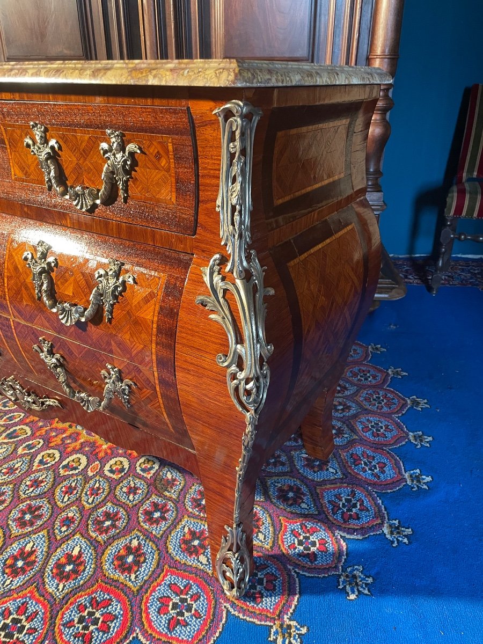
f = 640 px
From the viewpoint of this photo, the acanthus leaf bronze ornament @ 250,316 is 0.945 metres away.
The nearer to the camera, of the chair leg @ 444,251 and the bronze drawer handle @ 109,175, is the bronze drawer handle.
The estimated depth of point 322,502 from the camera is 1.483 metres.
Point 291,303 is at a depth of 1.032 metres.
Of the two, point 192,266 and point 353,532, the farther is point 353,532.
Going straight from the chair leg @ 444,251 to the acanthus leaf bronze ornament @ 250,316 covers 2.016 metres.
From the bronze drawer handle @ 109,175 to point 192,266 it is 0.211 metres.
